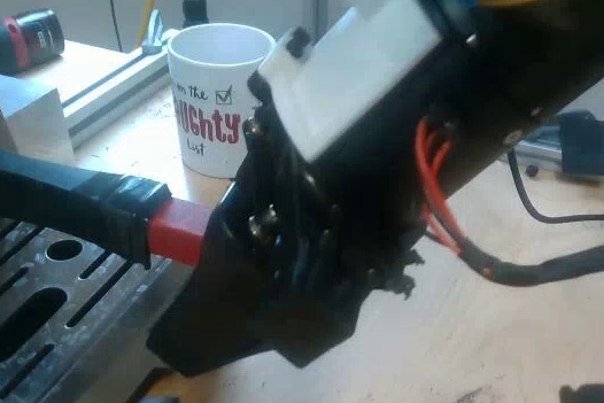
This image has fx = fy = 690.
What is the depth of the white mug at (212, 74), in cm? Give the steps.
True span ≈ 11.8 cm
Endpoints: (187, 168), (227, 23)
Apparent span = √((227 - 187)² + (168 - 23)²) = 150 px
Distance from the camera = focal length × true span / apparent span = 690 × 11.8 / 150 = 54.3 cm
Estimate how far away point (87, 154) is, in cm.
56.6
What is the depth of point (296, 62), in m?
0.205
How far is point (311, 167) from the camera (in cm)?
20.6
